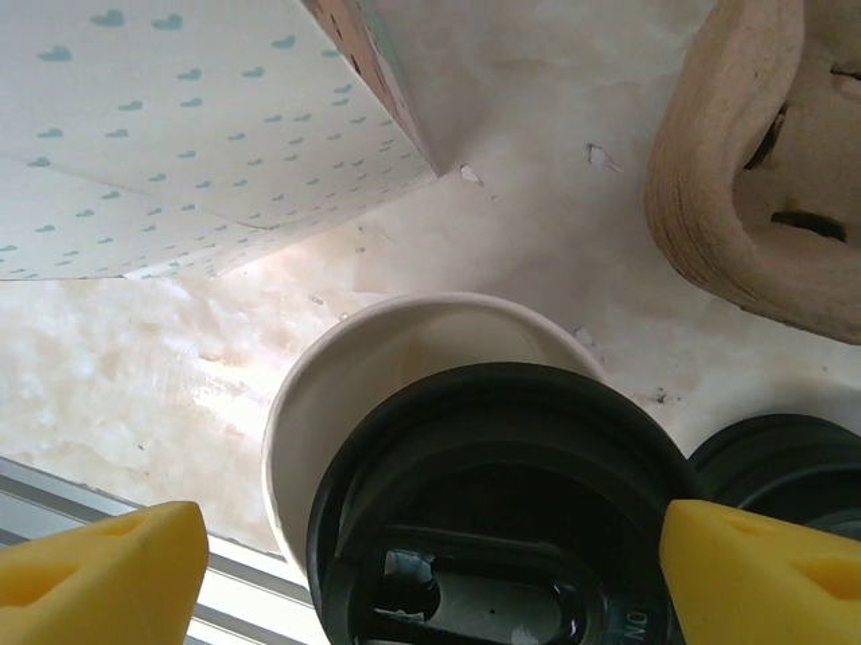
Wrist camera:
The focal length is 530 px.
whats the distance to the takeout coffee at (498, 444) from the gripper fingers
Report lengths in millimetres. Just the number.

19

